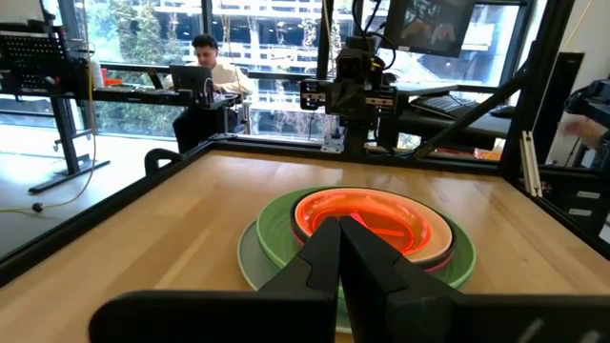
Q: If you measured from the camera, would the point at (137, 25) or the point at (163, 303) be closer?
A: point at (163, 303)
Q: How far from the camera would you say the point at (251, 59) is in centimeters?
A: 290
Q: Camera-to-point at (278, 38) range in centimeters?
A: 282
Q: The point at (33, 110) further away than the point at (512, 219)? Write 1 for yes and 0 for no.
A: 1
